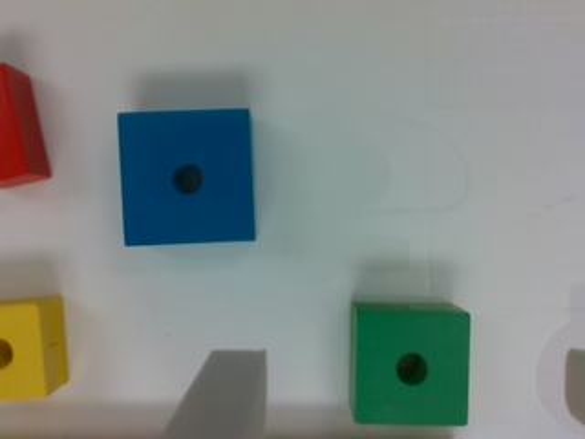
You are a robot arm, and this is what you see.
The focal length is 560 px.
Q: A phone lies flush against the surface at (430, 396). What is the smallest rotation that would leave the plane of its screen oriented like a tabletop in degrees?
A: 2 deg
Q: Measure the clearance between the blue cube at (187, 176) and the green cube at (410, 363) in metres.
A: 0.06 m
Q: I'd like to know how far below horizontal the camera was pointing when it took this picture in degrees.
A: 89 deg
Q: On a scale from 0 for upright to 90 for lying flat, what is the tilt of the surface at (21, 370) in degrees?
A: 86 deg
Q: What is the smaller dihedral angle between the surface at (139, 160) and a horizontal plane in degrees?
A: 1 deg
